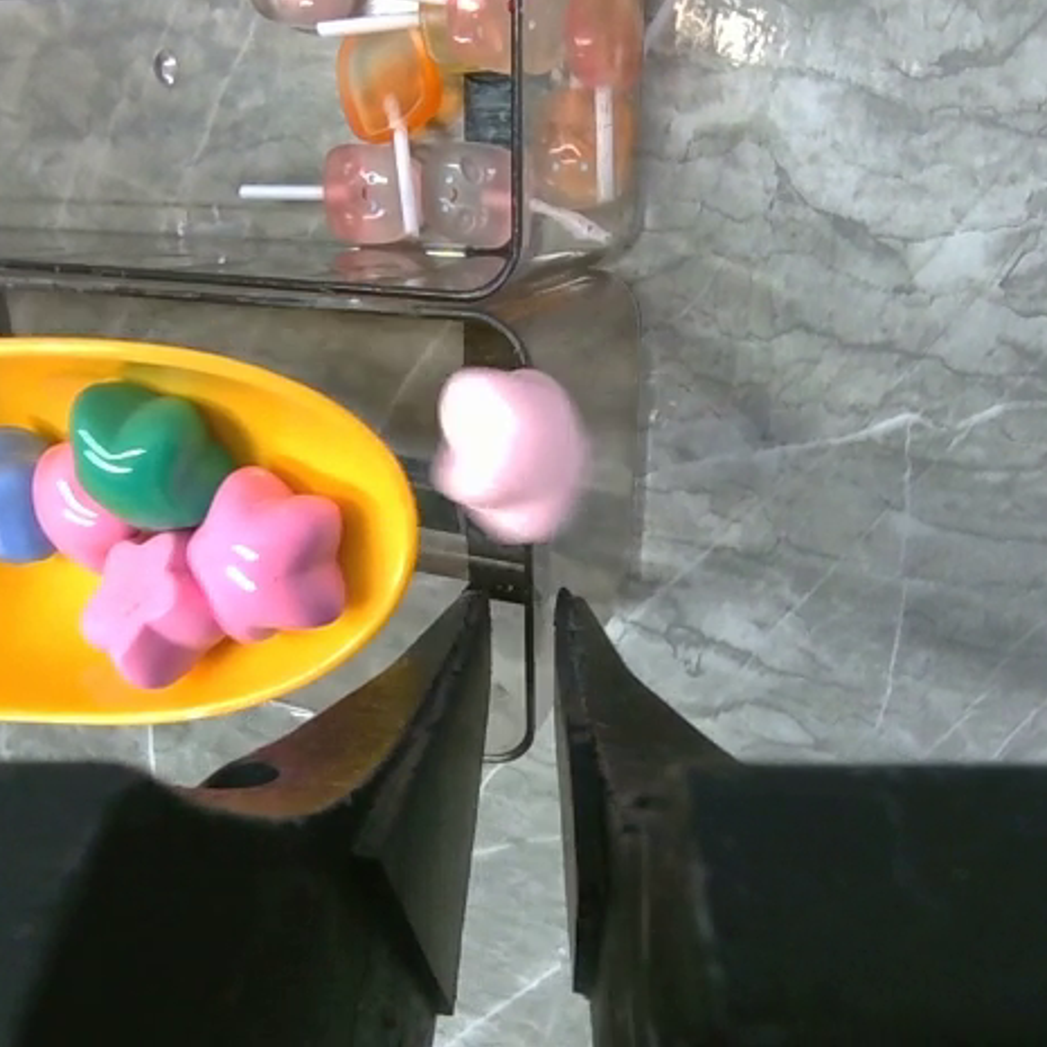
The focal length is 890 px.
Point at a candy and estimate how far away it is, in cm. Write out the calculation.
Position in the image: (147, 455)
Edge pixels: (75, 413), (213, 494)
Span in pixels = √((213 - 75)² + (494 - 413)²) = 160 px
Physical span ≈ 2.1 cm
Depth = focal length · physical span / span in pixels = 890 · 2.1 / 160 = 11.7 cm
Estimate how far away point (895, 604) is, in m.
0.180
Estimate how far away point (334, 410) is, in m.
0.115
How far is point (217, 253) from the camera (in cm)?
21.3
